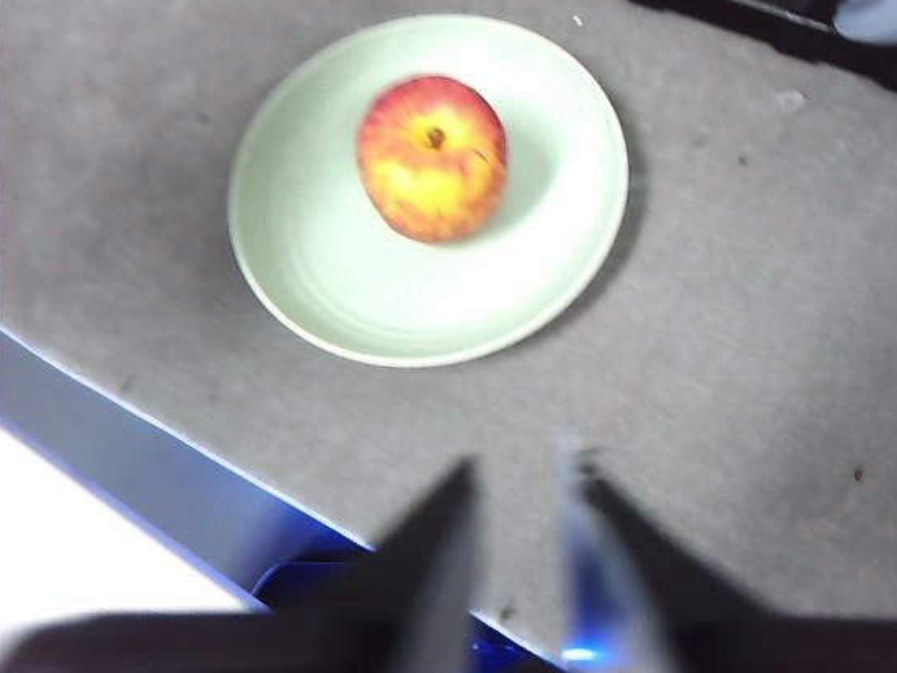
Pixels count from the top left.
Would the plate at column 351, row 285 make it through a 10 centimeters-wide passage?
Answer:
No
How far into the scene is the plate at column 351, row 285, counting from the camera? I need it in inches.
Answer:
14.7
